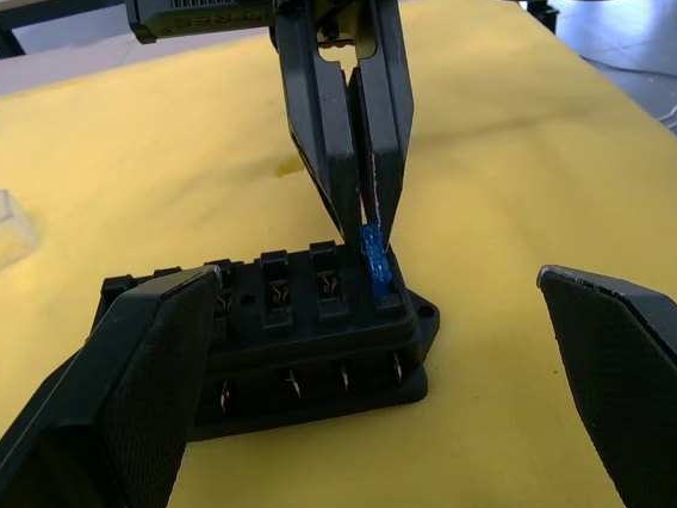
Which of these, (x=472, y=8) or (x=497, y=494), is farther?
(x=472, y=8)

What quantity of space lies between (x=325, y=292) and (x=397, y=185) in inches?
1.37

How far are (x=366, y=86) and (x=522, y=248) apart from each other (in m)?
0.08

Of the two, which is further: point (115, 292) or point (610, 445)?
point (115, 292)

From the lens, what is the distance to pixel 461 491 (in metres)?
0.11

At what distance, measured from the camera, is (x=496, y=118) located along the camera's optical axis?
0.752 feet

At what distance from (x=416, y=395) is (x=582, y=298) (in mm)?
56

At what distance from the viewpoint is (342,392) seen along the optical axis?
126 mm

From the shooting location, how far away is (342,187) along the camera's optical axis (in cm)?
12.4

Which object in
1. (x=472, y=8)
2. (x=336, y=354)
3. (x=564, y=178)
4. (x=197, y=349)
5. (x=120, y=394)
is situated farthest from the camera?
(x=472, y=8)

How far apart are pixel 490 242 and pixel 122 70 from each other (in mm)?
358

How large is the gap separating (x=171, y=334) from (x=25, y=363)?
12.8 centimetres

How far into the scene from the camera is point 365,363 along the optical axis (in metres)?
0.12

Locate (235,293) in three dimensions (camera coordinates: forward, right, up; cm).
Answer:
(13.0, -2.9, -1.1)

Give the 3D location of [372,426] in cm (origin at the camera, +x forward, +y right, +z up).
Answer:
(12.7, 0.9, -4.7)

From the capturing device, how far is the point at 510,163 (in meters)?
0.20

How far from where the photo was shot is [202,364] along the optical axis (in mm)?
90

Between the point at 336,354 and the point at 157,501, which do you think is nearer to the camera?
the point at 157,501

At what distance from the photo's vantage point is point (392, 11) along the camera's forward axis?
0.425 feet

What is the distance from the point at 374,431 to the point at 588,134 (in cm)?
16.5

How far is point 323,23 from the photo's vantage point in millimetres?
139

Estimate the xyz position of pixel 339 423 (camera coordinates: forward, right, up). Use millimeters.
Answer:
(129, 0, -47)

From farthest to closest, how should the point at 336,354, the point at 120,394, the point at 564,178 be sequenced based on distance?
the point at 564,178 > the point at 336,354 > the point at 120,394
